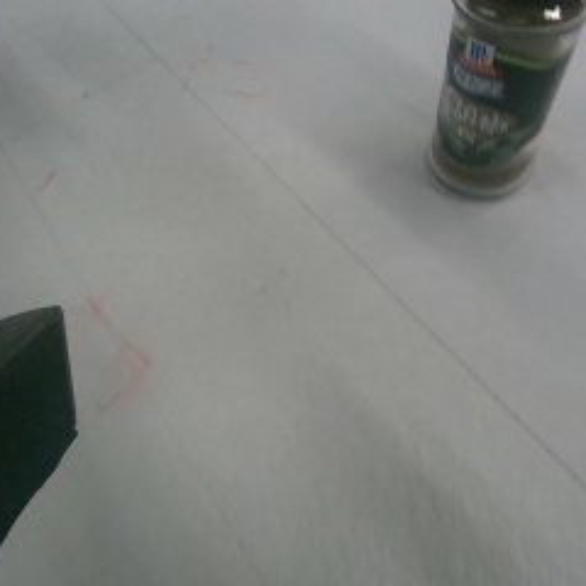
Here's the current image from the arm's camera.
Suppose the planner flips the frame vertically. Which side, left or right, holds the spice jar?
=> right
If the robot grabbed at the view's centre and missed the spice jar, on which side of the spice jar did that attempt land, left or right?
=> left
